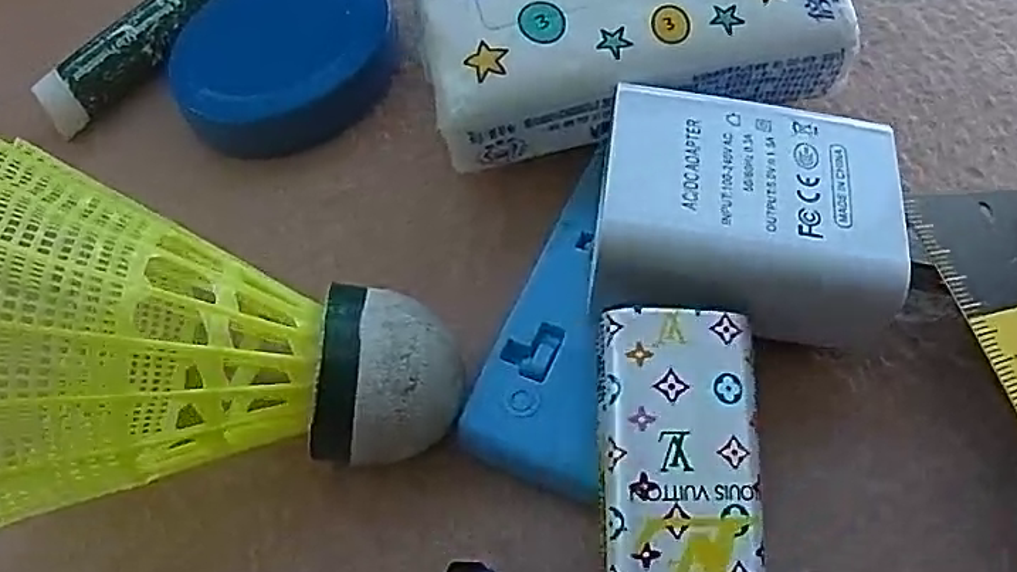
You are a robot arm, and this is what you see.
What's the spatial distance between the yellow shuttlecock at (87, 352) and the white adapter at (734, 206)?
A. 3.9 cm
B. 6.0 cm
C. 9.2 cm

C

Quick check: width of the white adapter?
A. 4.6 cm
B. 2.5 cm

A

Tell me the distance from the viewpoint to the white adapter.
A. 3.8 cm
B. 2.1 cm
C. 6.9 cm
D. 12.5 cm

D

